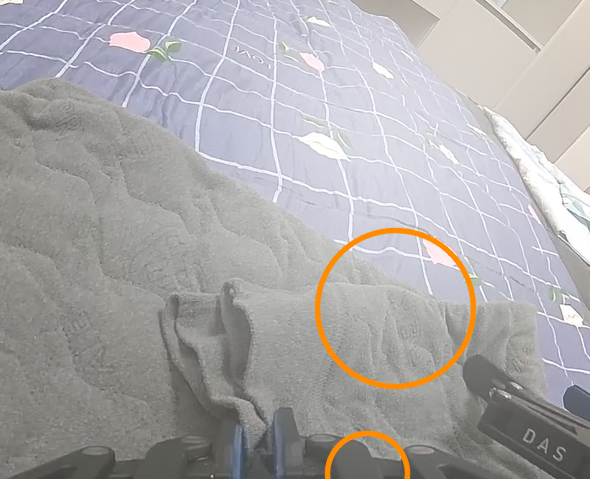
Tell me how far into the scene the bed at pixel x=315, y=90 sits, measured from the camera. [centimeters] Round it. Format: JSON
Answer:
{"estimate_cm": 55}
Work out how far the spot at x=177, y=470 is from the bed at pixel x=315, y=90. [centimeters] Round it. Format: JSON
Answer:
{"estimate_cm": 53}
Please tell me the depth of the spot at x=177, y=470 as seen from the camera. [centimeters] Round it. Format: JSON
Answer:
{"estimate_cm": 8}
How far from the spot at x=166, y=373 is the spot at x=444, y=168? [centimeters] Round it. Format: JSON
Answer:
{"estimate_cm": 48}
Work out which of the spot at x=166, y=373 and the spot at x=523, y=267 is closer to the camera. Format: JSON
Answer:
{"estimate": "spot at x=166, y=373"}
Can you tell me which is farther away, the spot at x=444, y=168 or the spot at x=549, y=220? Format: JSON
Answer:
{"estimate": "spot at x=549, y=220"}
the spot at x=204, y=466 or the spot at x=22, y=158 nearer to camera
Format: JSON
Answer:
{"estimate": "spot at x=204, y=466"}
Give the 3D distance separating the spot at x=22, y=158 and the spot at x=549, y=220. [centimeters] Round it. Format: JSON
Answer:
{"estimate_cm": 96}
